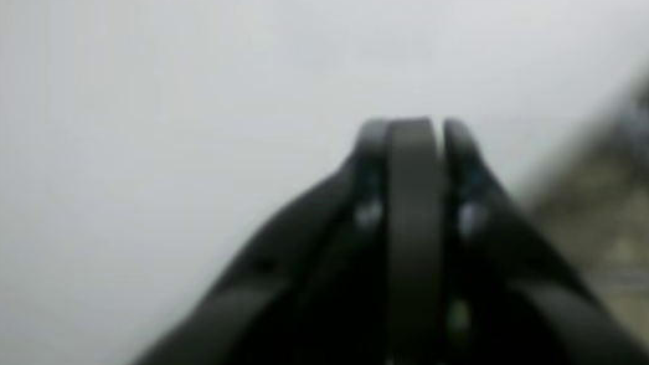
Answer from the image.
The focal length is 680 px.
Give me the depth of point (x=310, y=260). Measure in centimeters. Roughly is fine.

9 cm.

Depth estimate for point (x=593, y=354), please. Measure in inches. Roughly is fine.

Maybe 3 in.

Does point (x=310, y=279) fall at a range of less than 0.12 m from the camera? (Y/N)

Y.

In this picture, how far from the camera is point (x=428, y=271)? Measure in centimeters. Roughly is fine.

I'd say 9 cm.

